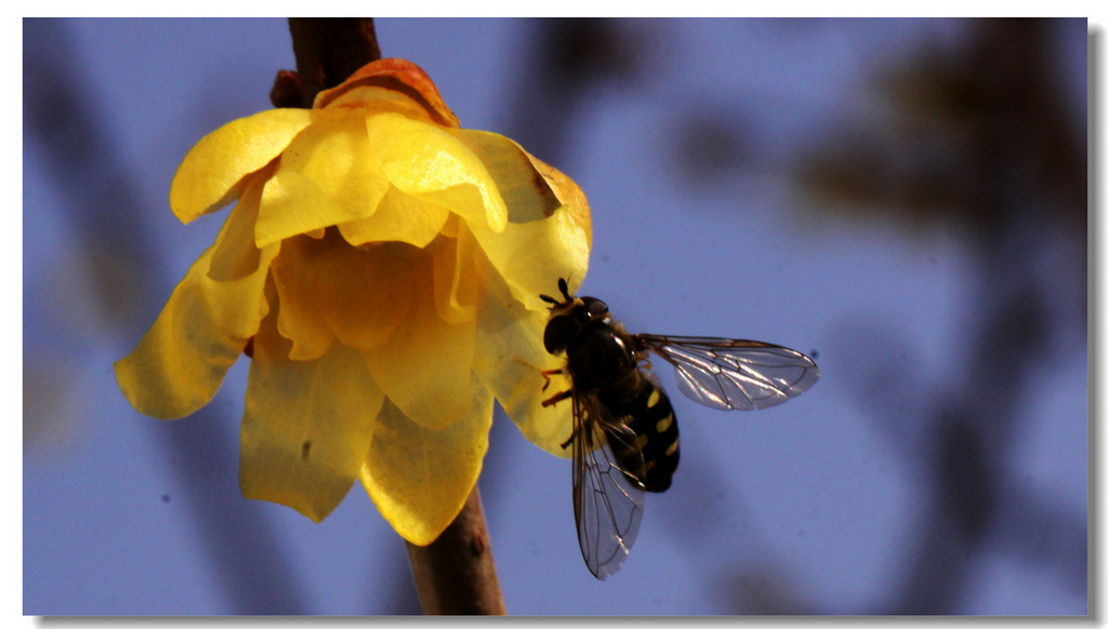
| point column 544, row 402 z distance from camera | 6.8 cm |
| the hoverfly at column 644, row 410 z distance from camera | 7.9 cm |
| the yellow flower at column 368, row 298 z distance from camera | 6.9 cm |
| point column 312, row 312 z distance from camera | 6.7 cm |
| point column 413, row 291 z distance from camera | 6.9 cm |
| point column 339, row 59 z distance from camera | 7.2 cm |
